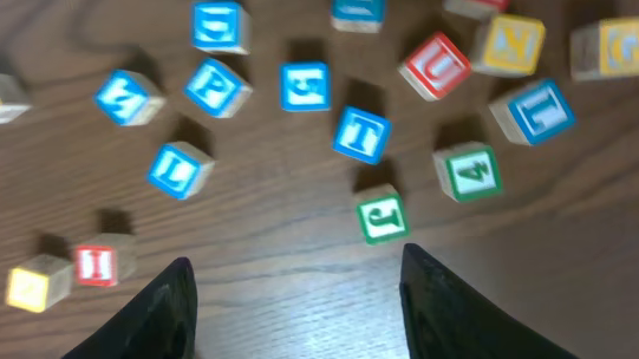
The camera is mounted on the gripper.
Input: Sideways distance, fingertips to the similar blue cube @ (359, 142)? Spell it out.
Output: right by five centimetres
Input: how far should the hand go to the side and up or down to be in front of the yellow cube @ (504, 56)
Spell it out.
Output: right by thirteen centimetres, up by two centimetres
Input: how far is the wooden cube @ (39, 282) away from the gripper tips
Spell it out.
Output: twenty-eight centimetres
